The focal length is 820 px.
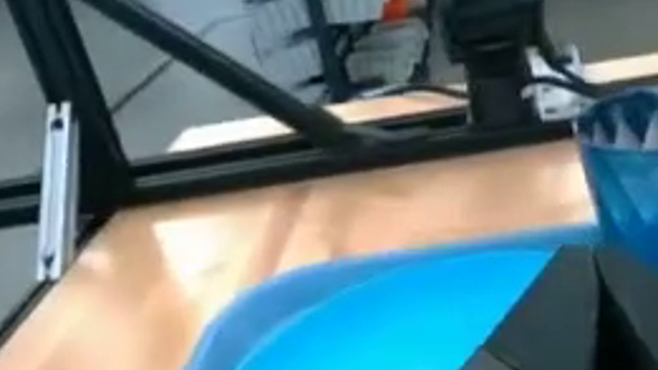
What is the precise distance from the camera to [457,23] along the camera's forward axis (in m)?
0.638

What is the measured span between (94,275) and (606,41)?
2.798 meters

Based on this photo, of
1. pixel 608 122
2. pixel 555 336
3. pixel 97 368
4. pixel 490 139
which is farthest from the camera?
pixel 490 139

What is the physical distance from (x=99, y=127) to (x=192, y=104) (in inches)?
102.75

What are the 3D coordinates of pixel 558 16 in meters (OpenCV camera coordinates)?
(1.049, -0.775, 3.576)

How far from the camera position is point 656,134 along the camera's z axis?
426 mm

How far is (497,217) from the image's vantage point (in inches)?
22.75

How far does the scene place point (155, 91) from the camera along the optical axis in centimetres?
362.1

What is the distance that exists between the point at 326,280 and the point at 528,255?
5.29 inches

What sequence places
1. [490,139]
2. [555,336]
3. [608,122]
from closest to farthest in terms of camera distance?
1. [555,336]
2. [608,122]
3. [490,139]

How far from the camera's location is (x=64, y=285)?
0.666 meters

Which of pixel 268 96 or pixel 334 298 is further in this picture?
pixel 268 96

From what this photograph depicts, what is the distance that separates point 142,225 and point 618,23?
294.9 cm

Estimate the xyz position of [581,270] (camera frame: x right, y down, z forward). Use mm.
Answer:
(29, 10, 92)

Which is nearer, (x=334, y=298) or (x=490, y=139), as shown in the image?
(x=334, y=298)

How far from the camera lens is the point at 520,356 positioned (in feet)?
0.234

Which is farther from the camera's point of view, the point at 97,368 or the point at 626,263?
the point at 97,368

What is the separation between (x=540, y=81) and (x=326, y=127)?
0.615 feet

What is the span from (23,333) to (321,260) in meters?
0.206

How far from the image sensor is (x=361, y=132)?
0.706 m

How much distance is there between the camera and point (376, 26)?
9.580 feet

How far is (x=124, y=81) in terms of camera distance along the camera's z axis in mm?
3775

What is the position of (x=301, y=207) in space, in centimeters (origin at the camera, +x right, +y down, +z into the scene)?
(-1.8, 1.8, 67.7)
